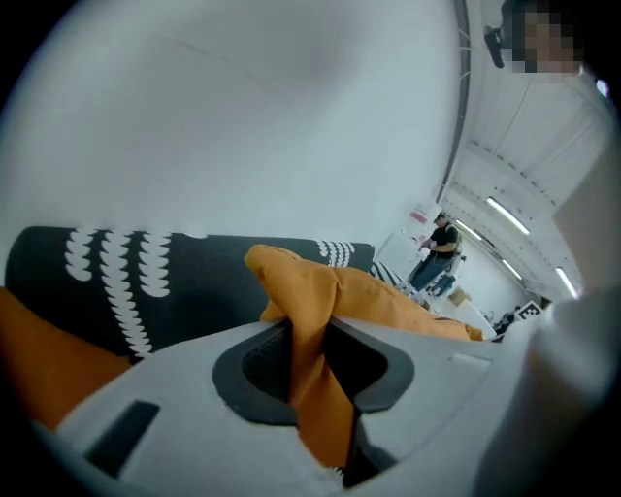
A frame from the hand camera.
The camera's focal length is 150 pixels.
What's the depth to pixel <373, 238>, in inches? 41.9
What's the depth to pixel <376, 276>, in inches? 41.9
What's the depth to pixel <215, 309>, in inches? 10.4
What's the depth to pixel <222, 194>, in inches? 9.8
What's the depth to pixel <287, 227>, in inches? 16.5
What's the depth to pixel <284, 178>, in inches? 12.7
